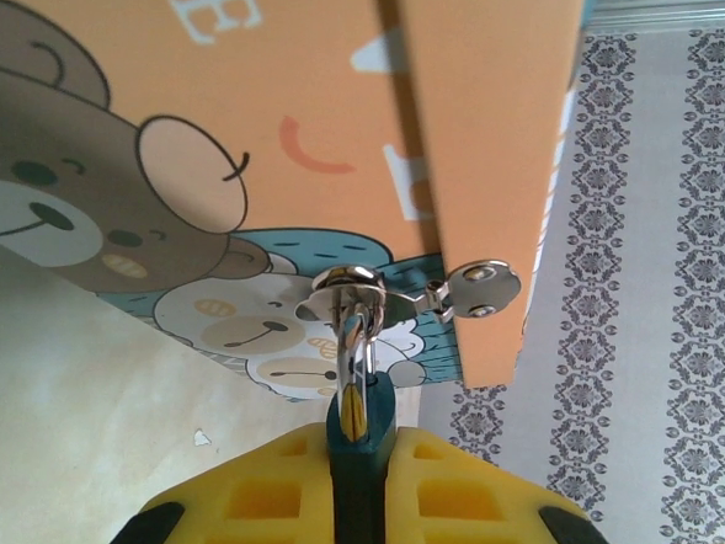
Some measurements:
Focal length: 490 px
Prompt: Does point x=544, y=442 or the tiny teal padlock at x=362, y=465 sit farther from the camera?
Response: point x=544, y=442

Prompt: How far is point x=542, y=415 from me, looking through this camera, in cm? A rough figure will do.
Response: approximately 65 centimetres

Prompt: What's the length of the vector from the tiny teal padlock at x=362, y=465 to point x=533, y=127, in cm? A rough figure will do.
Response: approximately 5 centimetres

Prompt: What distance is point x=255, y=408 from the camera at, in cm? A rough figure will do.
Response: approximately 21 centimetres

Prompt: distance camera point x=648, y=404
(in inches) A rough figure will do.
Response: approximately 24 inches

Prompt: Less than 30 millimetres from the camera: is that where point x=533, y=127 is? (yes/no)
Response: no

